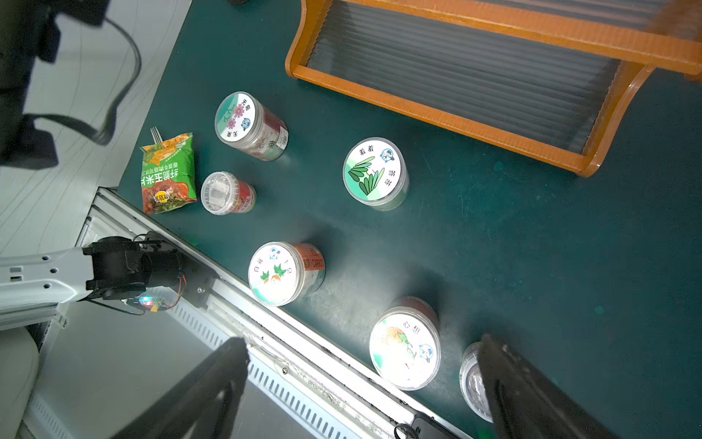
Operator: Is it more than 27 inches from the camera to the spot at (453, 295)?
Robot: no
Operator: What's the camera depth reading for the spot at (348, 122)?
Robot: About 17.3 inches.
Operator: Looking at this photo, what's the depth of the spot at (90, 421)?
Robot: Roughly 20.6 inches.
